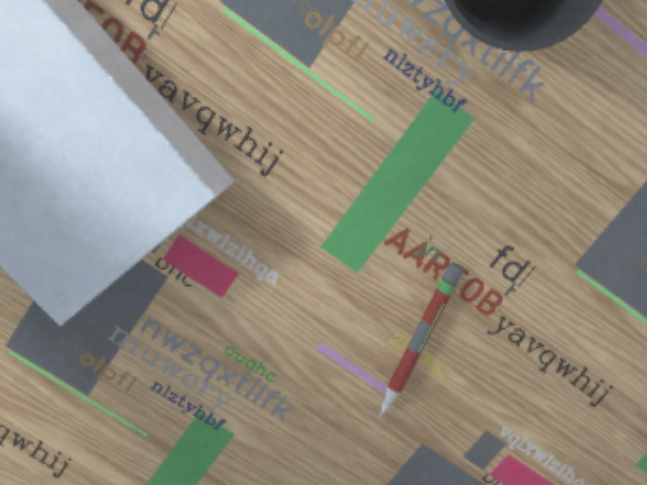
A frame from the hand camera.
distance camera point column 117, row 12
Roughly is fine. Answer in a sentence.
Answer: Point column 117, row 12 lies at roughly 38 cm from the camera.
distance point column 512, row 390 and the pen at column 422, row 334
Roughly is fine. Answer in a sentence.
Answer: A straight line from point column 512, row 390 to the pen at column 422, row 334 would be 7 cm long.
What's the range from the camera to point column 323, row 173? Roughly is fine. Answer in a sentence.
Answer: In camera coordinates, point column 323, row 173 has a depth of 39 cm.
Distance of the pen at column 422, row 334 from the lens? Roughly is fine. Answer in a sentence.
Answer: The distance from the camera to the pen at column 422, row 334 is 40 cm.
